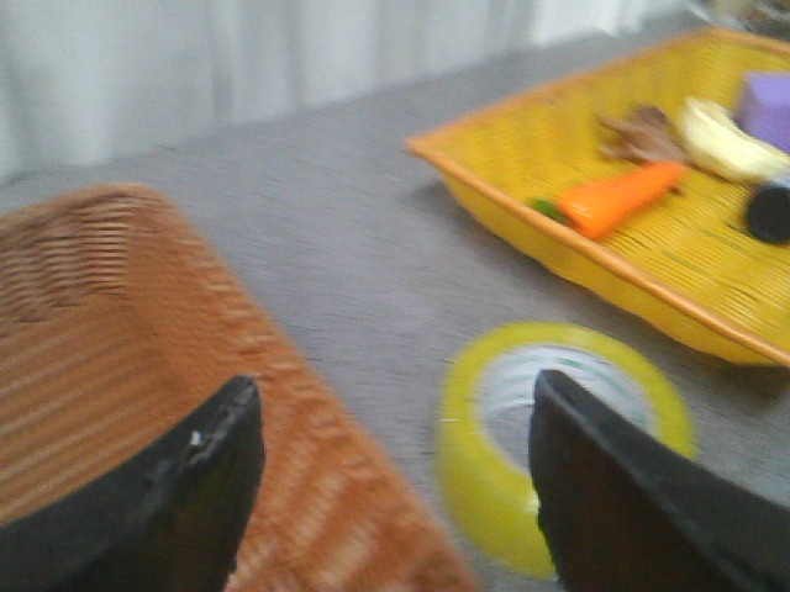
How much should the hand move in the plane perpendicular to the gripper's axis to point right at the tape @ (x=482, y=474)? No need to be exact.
4 cm right, then 10 cm down
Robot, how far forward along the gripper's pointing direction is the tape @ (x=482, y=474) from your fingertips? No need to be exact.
~11 cm
